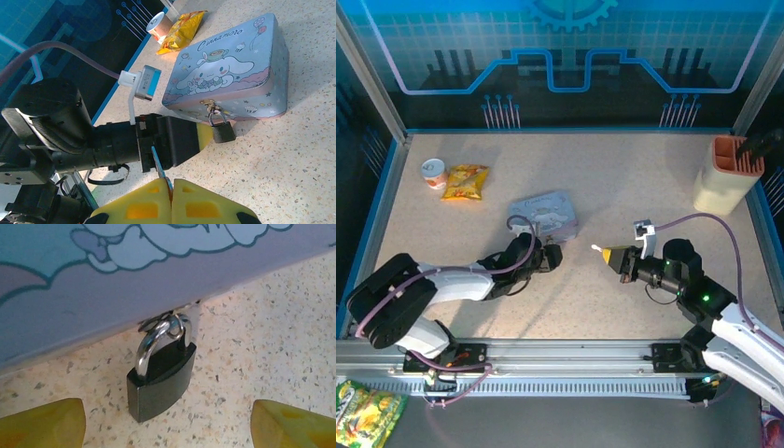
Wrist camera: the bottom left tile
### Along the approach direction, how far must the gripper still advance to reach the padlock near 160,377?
15 millimeters

